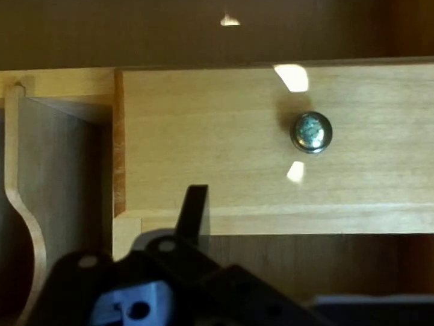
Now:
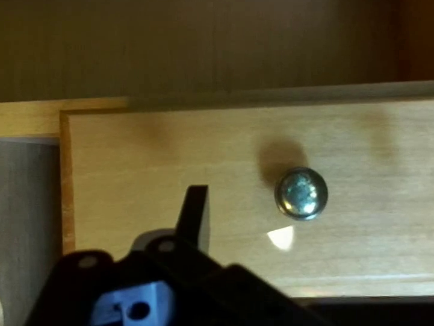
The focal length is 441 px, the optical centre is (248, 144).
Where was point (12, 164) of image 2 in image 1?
[57, 126]
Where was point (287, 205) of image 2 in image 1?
[300, 141]
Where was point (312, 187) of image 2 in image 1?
[320, 125]
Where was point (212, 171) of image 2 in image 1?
[238, 117]
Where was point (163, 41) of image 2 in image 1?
[181, 36]
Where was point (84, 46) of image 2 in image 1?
[111, 39]
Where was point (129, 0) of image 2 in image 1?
[152, 0]
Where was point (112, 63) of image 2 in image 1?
[136, 54]
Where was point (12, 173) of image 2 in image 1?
[57, 135]
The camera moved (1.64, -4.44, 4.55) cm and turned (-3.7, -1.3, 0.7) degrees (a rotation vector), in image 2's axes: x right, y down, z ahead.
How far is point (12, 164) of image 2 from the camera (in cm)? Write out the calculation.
In image 1: (57, 126)
Lens distortion: small
Corrected for the turn = (57, 126) rotated by (3.7, 1.3, -0.7) degrees = (68, 100)
Shift in y = 100 - 164 = -64 px
Pixels from centre = 100 - 144 = -44 px
Depth = (focal length * move down - pixels from centre * move ahead) / shift = (441 * (-4.44) - (-44) * 4.55) / (-64) = (-1958.04 - (-200.2)) / (-64) = -1757.84 / (-64) = 27.5 cm
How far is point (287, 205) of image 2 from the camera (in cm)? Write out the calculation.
In image 1: (300, 141)
Lens distortion: small
Corrected for the turn = (300, 141) rotated by (3.7, 1.3, -0.7) degrees = (310, 112)
Shift in y = 112 - 205 = -93 px
Pixels from centre = 112 - 144 = -32 px
Depth = (focal length * move down - pixels from centre * move ahead) / shift = (441 * (-4.44) - (-32) * 4.55) / (-93) = (-1958.04 - (-145.6)) / (-93) = -1812.44 / (-93) = 19.5 cm
